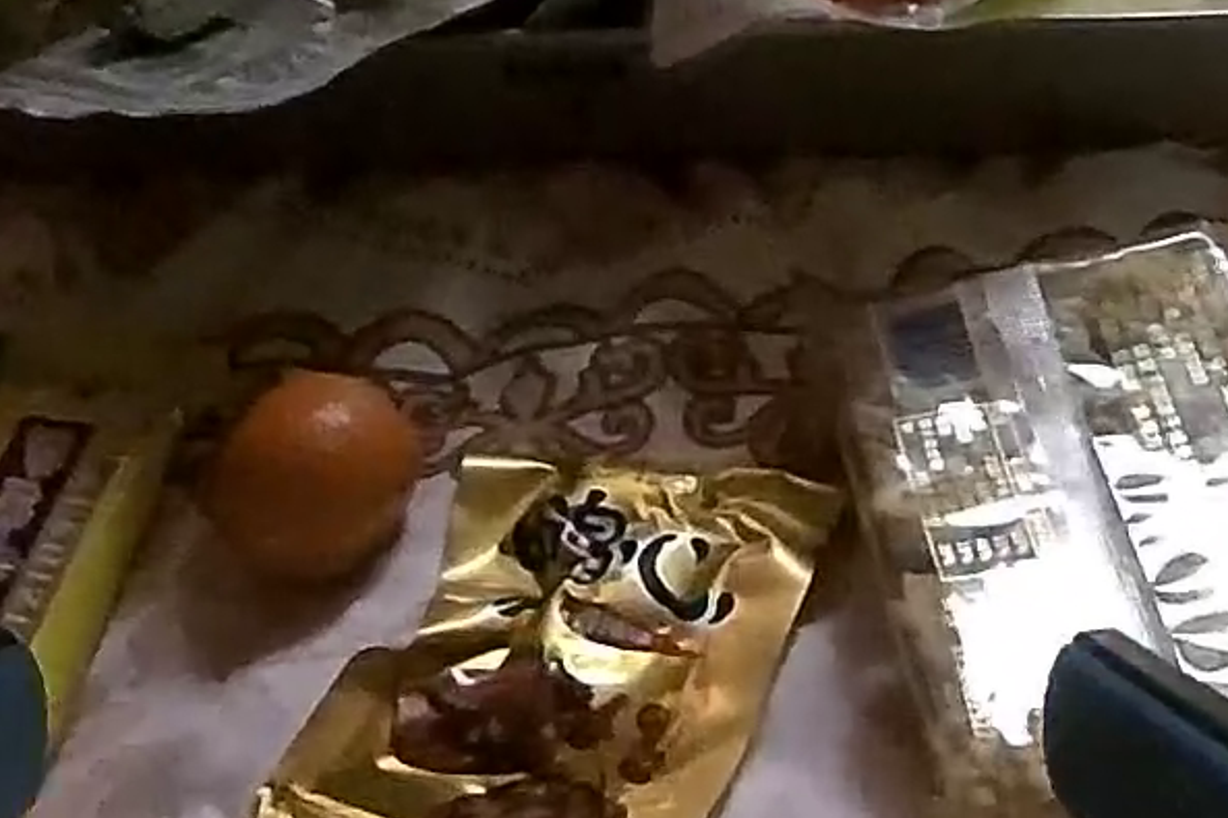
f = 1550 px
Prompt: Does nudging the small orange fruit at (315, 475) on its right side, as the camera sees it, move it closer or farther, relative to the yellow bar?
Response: closer

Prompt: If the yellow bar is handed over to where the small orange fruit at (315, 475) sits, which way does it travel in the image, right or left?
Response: right

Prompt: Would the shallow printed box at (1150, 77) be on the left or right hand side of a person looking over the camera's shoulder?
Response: right

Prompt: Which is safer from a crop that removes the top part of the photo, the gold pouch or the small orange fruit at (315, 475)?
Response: the gold pouch

